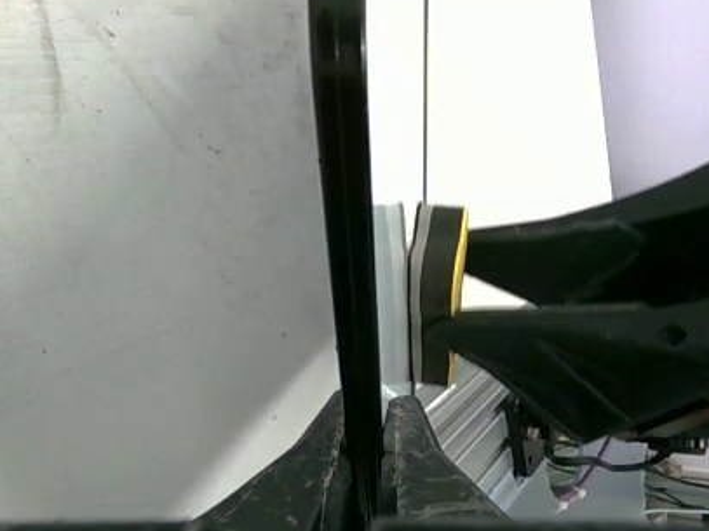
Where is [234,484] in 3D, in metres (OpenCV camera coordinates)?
(-0.051, 0.093, 0.286)

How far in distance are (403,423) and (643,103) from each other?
0.730 meters

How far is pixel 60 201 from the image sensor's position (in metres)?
0.236

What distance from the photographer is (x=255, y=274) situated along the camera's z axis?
30.5 centimetres

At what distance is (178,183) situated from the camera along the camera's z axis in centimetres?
27.5

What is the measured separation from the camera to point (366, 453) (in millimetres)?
109

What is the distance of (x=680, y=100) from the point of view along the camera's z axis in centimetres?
72.7

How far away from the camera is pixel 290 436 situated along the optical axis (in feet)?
1.035

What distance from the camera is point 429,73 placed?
432 mm

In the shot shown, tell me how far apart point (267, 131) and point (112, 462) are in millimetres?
156

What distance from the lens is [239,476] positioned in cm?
28.9

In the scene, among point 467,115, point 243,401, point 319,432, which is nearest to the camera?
point 319,432

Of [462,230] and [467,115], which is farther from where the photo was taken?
[467,115]

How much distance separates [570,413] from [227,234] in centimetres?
15.7

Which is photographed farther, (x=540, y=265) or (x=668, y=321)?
(x=540, y=265)

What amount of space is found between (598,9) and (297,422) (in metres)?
0.625

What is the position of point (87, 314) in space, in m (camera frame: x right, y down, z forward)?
(-0.091, 0.017, 0.240)

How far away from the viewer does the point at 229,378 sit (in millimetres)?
288

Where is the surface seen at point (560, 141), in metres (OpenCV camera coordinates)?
(0.185, -0.110, 0.613)

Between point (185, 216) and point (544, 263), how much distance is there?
14.1 centimetres

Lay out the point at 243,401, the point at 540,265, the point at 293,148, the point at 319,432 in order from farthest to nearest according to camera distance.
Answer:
the point at 293,148, the point at 243,401, the point at 540,265, the point at 319,432

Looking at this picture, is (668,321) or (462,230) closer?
(668,321)

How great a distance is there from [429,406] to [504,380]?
176mm
